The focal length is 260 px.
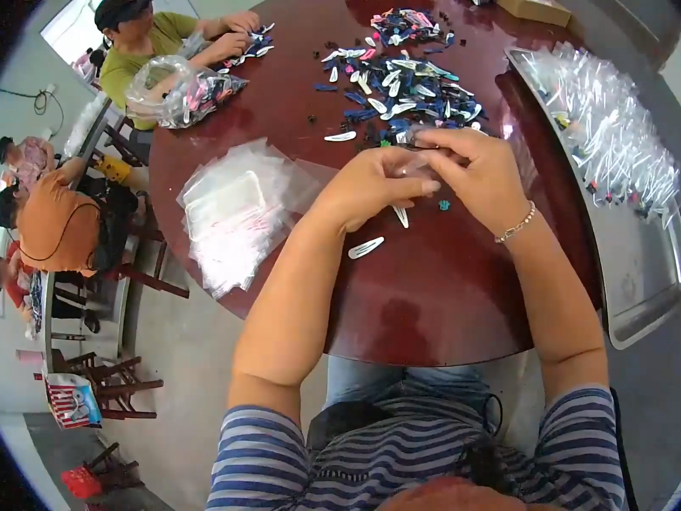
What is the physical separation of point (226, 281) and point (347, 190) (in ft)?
0.735

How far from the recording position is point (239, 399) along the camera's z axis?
0.254 meters

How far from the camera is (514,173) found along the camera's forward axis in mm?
190

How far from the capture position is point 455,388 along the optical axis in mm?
418

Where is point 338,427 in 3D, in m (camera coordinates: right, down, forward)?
(-0.010, 0.327, 0.422)

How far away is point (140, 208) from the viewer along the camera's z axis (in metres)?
1.357

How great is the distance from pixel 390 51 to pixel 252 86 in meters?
0.309

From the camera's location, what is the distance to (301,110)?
1.370 feet

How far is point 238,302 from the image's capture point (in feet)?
1.132

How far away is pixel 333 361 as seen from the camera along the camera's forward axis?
537mm

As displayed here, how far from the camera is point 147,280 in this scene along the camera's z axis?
142.7 cm

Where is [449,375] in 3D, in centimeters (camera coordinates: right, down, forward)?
(20.5, 23.0, 43.1)

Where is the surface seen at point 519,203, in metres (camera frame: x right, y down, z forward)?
(0.160, -0.048, 0.192)

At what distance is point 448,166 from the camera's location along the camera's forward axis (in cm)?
22.0
